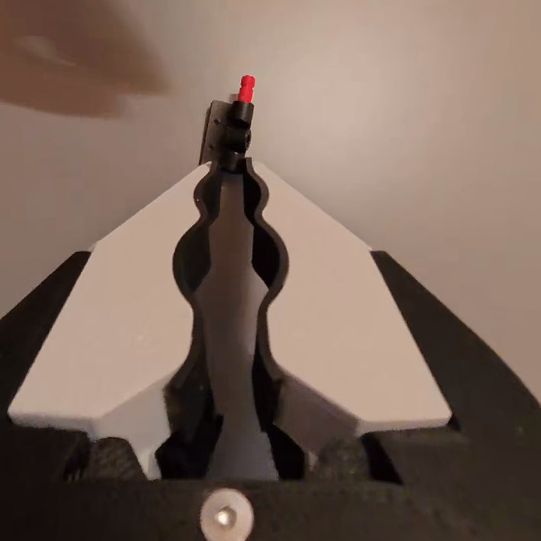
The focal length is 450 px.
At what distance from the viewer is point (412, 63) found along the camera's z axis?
0.549 ft

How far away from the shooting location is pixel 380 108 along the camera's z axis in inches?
6.49

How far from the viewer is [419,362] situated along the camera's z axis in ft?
0.253

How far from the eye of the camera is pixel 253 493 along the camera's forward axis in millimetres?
56

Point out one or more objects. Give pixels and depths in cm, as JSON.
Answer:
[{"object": "small black connector", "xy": [234, 128], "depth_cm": 14.4}, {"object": "red pin", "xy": [247, 86], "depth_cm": 14.3}, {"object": "grey table", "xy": [392, 44], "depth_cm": 16.5}]

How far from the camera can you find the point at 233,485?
5.7cm

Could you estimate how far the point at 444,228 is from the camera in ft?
0.563

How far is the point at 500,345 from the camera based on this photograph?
0.178 metres

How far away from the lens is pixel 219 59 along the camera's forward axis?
0.494ft
